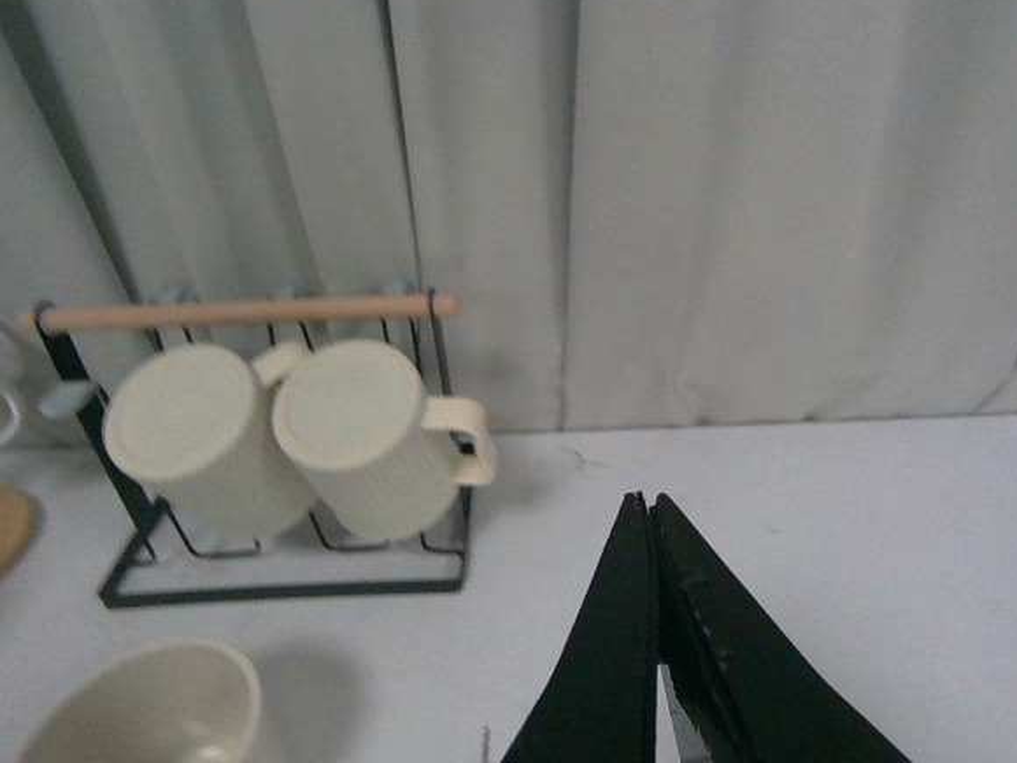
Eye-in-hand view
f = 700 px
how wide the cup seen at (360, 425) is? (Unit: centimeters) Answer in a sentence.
The span of the cup seen at (360, 425) from edge to edge is 7.4 centimeters.
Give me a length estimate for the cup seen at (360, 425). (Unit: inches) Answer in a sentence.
The real-world length of the cup seen at (360, 425) comes to approximately 4.7 inches.
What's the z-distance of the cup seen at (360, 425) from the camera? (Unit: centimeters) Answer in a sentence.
The camera is separated from the cup seen at (360, 425) by 33.8 centimeters.
